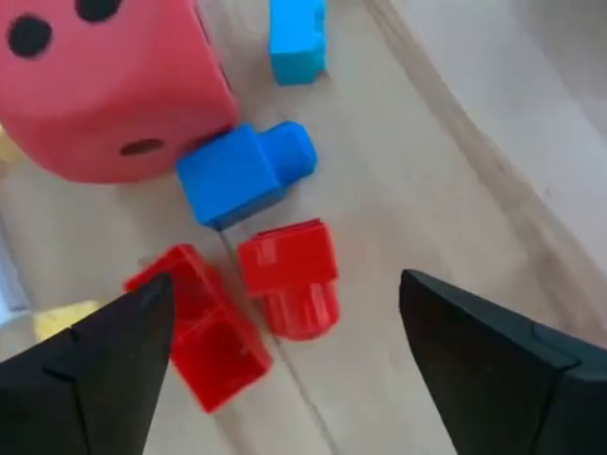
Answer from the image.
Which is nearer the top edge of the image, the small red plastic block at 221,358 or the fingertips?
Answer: The fingertips are nearer the top of the image than the small red plastic block at 221,358.
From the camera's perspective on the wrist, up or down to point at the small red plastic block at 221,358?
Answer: Nudge it down.
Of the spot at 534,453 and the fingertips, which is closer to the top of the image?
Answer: The fingertips are closer to the top edge than the spot at 534,453.
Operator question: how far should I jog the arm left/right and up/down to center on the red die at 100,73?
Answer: 6.3 cm to the left and 5.5 cm up to line up with the red die at 100,73.
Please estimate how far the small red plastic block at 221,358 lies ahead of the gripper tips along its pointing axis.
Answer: About 4.2 cm along the axis.
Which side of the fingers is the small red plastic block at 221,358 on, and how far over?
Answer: It's 2.5 cm to the left.
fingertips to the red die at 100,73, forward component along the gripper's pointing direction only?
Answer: 4.9 cm more.
